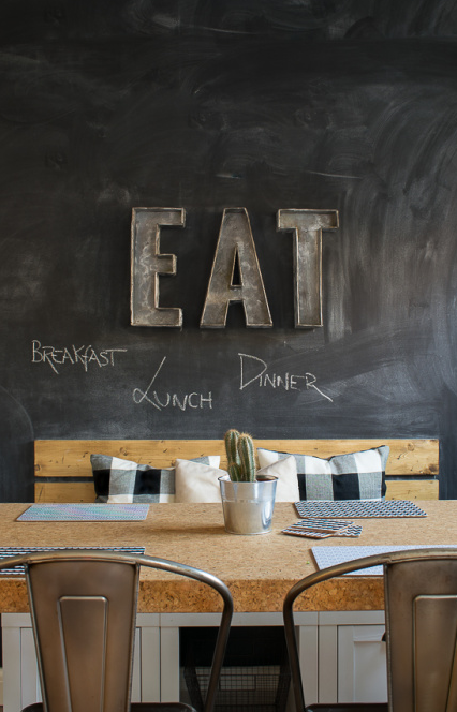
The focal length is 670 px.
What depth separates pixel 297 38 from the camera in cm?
298

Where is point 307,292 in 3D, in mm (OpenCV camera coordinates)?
(342, -277, 2910)

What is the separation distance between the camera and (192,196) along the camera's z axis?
2.95 meters

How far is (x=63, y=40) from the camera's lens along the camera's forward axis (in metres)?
2.97

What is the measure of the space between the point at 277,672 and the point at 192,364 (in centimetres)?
130

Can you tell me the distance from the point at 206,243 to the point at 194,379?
0.59 m

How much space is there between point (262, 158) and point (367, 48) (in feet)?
2.25

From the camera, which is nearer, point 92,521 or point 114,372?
point 92,521

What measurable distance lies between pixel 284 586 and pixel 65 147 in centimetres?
234

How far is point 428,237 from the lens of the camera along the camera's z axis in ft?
9.75

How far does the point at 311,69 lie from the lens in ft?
9.79

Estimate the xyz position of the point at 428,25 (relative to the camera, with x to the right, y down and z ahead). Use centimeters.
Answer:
(90, -148, 299)

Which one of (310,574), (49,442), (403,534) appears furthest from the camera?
(49,442)

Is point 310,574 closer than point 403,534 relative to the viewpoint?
Yes

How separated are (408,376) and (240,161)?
3.95ft

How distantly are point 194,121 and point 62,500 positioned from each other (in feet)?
5.70

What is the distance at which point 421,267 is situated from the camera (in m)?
2.97

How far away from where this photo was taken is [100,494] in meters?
2.70

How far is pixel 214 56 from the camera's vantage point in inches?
117

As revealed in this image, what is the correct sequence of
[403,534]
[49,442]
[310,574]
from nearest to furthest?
[310,574] → [403,534] → [49,442]

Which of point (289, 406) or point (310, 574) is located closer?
point (310, 574)

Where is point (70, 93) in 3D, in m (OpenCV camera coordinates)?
(-0.70, -1.15, 2.96)

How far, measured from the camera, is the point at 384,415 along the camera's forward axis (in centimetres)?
295
